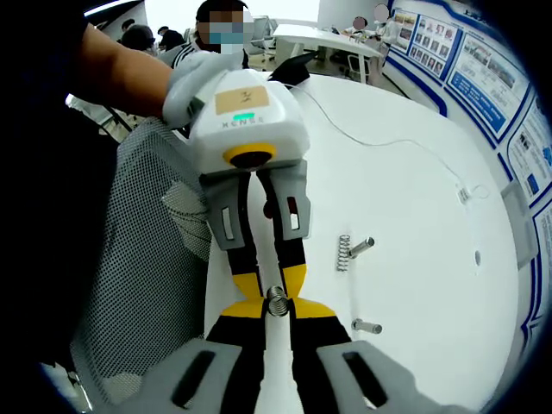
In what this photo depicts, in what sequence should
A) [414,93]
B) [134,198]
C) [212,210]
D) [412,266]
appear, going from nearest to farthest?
[212,210] < [134,198] < [412,266] < [414,93]

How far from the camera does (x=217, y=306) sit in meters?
0.21

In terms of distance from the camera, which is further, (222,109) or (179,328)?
(179,328)

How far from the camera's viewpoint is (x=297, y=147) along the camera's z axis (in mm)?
96

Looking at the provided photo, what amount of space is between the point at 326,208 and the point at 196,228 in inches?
7.91

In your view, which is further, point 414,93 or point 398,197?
point 414,93

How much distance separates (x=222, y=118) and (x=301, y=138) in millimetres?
41

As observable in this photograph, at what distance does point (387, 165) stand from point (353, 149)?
82 mm

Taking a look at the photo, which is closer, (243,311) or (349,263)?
(243,311)

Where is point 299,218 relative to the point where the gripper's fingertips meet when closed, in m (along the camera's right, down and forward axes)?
(0.012, -0.058, 0.016)

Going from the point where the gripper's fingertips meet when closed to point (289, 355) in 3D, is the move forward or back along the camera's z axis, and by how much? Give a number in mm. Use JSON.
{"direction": "forward", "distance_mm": 56}

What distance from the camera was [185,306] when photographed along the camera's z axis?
21.0 centimetres

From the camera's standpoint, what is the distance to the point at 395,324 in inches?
7.63

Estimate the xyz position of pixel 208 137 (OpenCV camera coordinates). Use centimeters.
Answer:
(-3.2, -3.4, 7.2)

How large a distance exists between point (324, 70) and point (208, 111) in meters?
3.01

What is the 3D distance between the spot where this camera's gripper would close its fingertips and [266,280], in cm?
10.6

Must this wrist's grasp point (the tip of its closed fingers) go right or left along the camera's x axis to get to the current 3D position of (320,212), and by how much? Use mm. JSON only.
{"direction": "right", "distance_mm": 59}

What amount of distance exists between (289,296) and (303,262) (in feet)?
0.11

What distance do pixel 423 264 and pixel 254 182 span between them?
32.8cm

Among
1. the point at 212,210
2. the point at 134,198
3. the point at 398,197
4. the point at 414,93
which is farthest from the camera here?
the point at 414,93

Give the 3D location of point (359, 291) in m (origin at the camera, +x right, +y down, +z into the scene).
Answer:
(0.111, 0.109, 0.220)

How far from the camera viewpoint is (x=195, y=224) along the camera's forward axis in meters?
0.25

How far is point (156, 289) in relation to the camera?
0.17 metres

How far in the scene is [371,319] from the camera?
0.658ft

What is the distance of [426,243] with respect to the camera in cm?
25.1

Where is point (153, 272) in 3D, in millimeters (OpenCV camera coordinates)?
(-154, 72, 176)

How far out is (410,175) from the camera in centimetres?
31.9
